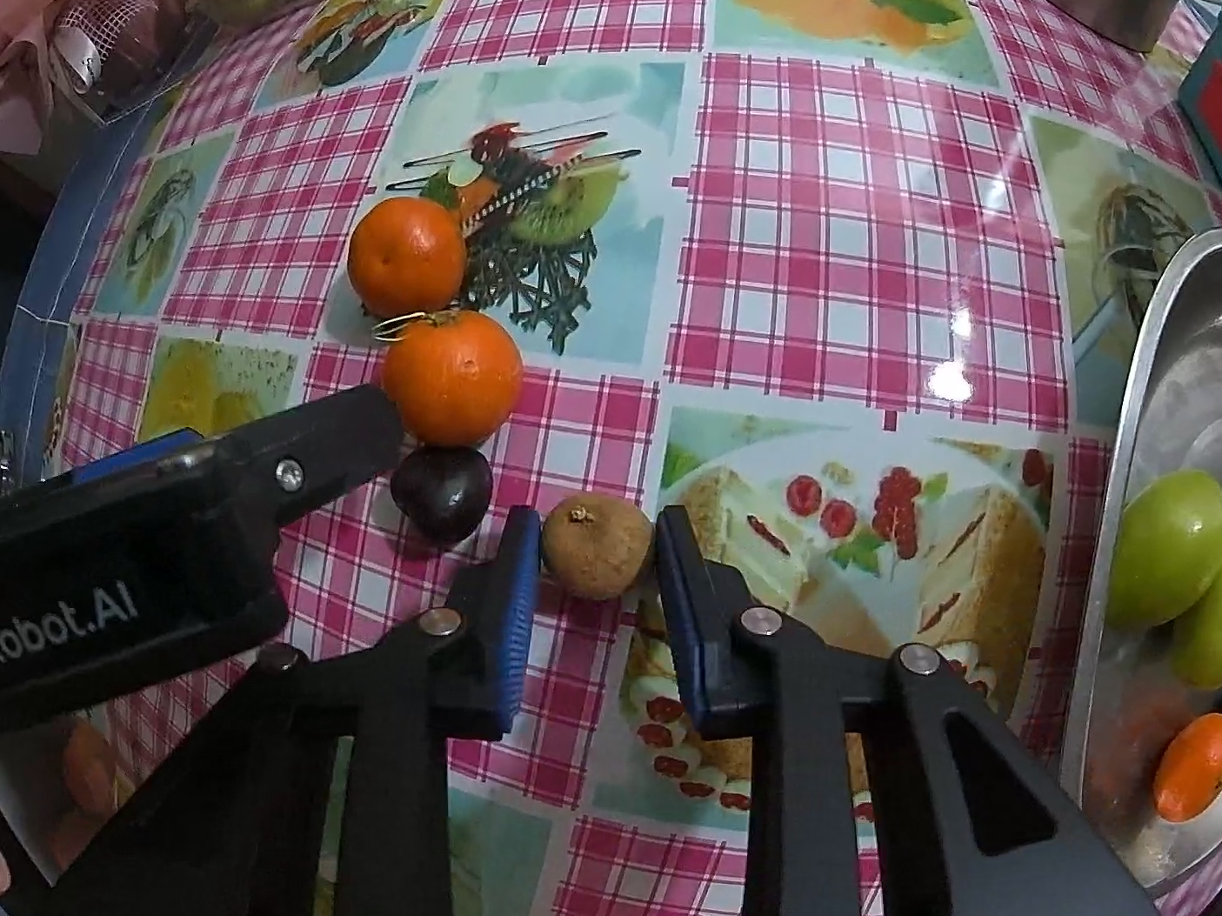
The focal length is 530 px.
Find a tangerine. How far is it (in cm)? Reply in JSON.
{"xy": [451, 373], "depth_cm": 11.9}
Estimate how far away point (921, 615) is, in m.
0.107
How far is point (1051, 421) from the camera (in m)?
0.108
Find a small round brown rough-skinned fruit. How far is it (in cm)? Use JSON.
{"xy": [596, 538], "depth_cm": 11.0}
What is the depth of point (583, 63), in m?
0.172
